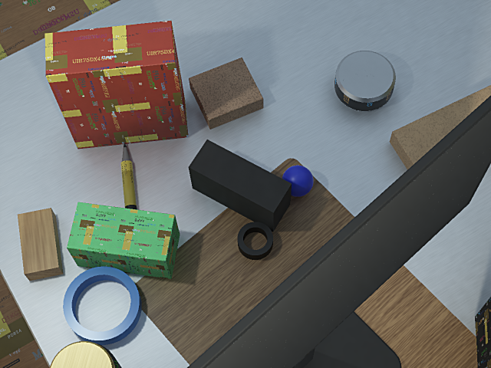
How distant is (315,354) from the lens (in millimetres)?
1135

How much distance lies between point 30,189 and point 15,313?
879 millimetres

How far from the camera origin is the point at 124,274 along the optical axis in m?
1.169

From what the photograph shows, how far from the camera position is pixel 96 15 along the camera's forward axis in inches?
53.60

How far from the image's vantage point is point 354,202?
4.032ft

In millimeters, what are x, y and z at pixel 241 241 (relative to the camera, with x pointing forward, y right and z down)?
(1189, -6, 77)

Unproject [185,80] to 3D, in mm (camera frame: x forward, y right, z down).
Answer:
(1313, -88, -152)

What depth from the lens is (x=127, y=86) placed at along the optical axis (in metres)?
1.128

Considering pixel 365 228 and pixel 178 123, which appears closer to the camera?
pixel 365 228

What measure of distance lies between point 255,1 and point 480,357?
61.9 centimetres

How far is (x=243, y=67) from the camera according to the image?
1284 millimetres

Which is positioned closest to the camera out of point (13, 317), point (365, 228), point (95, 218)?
point (365, 228)

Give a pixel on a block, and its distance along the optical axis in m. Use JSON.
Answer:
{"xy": [40, 244], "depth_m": 1.184}

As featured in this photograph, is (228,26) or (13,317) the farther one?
(13,317)

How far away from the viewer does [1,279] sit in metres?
2.081

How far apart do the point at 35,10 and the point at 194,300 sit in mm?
1436

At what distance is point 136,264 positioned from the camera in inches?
45.46

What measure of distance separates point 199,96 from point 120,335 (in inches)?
13.92
